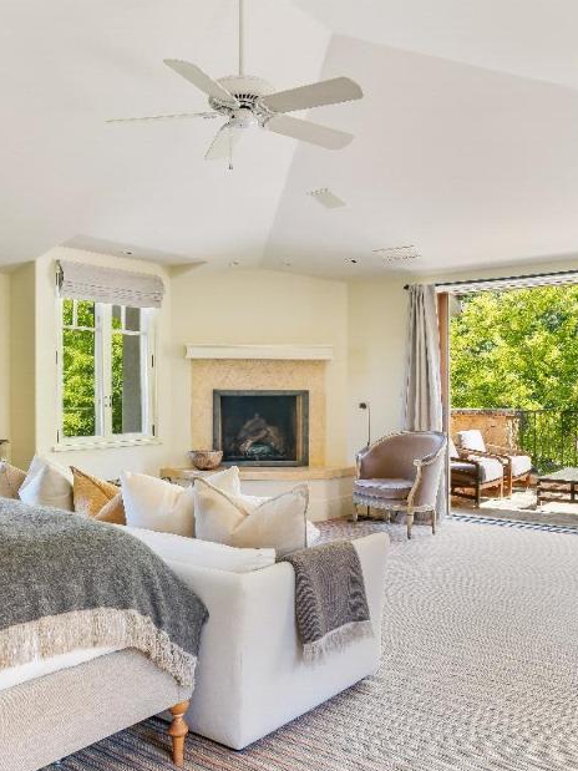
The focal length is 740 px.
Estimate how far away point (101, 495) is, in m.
3.355
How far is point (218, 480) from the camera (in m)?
3.171
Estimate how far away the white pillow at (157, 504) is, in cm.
311.3
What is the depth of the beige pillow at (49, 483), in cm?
342.0
